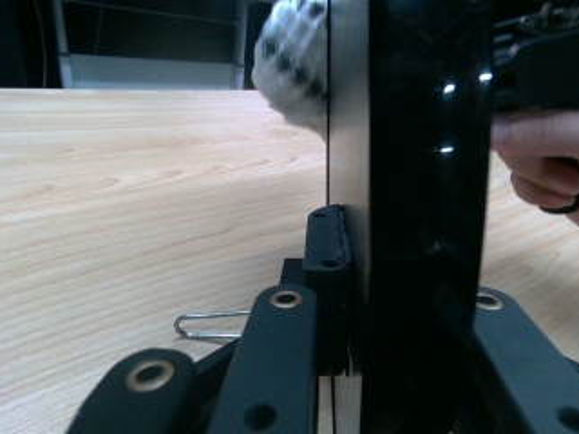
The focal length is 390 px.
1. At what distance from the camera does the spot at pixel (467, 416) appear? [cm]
6.3 centimeters
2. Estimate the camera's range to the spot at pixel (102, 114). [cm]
42.1 centimeters
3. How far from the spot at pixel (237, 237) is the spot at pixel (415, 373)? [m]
0.214 meters
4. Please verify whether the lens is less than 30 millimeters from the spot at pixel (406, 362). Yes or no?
no
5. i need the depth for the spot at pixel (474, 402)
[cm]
6.2 centimeters
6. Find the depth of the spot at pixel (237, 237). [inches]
10.5 inches
